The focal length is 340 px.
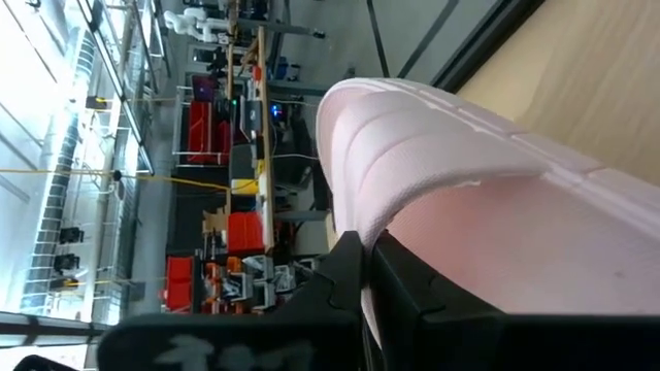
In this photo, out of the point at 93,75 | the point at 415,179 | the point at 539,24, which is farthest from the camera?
the point at 93,75

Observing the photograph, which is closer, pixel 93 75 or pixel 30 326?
pixel 30 326

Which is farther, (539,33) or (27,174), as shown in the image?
(27,174)

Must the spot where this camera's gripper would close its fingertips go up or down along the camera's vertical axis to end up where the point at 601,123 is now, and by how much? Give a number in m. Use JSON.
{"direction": "up", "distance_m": 0.056}

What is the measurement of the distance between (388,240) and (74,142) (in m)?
4.933

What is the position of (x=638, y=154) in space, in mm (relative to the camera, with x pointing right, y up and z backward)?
(162, 18, -175)

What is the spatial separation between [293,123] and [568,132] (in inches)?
113.89

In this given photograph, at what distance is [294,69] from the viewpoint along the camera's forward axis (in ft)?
14.872

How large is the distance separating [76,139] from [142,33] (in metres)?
1.915

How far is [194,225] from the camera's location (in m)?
4.715

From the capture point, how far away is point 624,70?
0.597ft

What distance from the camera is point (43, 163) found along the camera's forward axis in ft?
11.886

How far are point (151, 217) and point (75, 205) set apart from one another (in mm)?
878

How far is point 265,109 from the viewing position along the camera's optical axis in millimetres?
2348

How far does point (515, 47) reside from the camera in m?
0.263

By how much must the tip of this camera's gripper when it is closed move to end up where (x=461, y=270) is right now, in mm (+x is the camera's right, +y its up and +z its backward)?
(45, -17, -34)

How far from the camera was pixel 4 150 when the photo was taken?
3.230 m

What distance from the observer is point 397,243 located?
9.3 cm

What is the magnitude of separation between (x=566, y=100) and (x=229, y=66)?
388.9cm

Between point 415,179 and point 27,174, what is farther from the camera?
point 27,174

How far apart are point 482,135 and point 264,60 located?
263.5cm

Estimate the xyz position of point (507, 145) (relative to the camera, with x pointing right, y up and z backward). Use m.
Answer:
(0.057, 0.013, -0.107)

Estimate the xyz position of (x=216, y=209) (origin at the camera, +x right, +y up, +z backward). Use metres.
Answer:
(-1.680, -0.324, -4.827)

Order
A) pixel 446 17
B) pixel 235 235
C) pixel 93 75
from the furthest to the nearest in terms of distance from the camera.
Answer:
pixel 93 75, pixel 235 235, pixel 446 17

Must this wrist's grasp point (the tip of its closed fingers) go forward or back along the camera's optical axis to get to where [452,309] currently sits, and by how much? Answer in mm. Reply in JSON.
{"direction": "back", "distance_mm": 50}

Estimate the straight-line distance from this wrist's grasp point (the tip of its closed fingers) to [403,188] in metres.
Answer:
0.025

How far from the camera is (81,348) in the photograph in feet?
10.631
